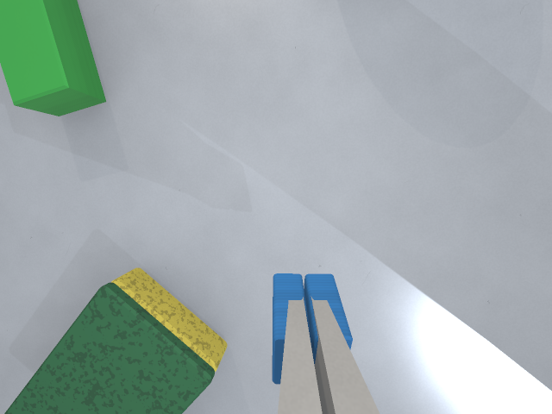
Prompt: How far into the scene is the sponge at (126, 355), counting from the camera in cm? No need to be exact.
Response: about 11 cm

Prompt: I'd like the distance from the camera to the block at (47, 56). Use cm. No need to be exact.
Response: about 10 cm

Prompt: How much is the distance from the block at (47, 56) to the sponge at (126, 355) in cm? No need to be exact.
Response: about 13 cm

